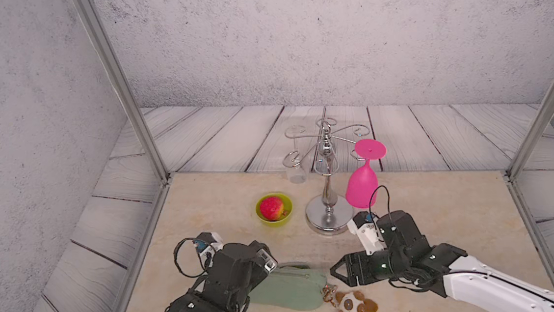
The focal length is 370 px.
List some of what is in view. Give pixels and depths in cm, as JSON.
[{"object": "silver glass holder stand", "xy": [329, 214], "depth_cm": 111.3}, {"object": "green bowl", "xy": [287, 205], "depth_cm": 109.9}, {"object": "red apple", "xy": [271, 207], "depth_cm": 106.8}, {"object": "clear hanging glass", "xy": [297, 170], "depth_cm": 106.3}]
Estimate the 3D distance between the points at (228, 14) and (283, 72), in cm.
19.4
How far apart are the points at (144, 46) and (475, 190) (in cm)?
105.1
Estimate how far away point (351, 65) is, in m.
0.988
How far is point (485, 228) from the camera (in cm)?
109.0
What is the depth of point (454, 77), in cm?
101.3
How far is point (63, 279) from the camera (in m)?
0.789
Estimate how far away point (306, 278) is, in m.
0.844
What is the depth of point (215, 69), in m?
0.992
